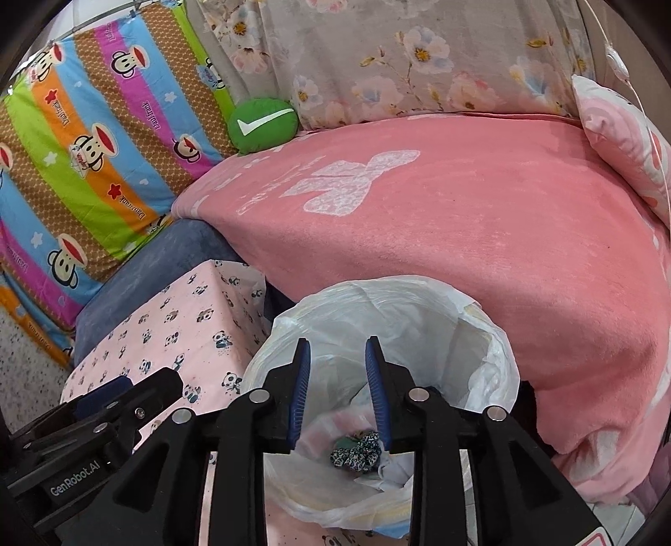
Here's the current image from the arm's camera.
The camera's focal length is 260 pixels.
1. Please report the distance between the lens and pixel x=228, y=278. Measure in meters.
0.576
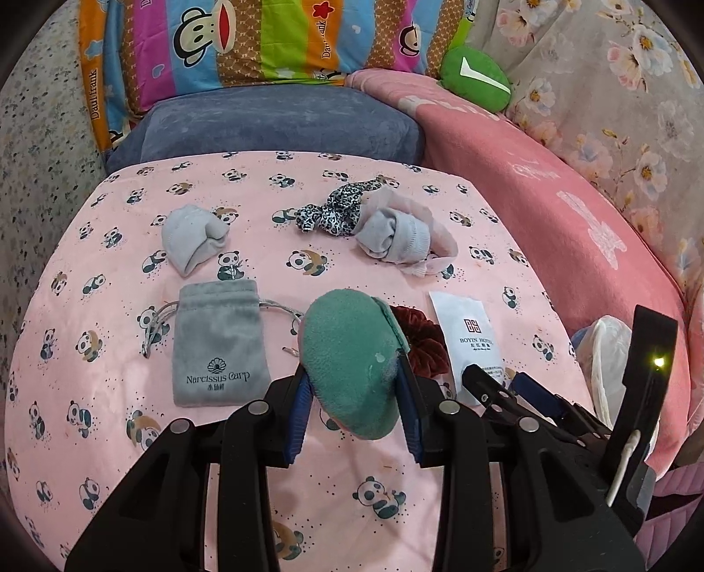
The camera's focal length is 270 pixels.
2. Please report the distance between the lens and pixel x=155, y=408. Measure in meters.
0.142
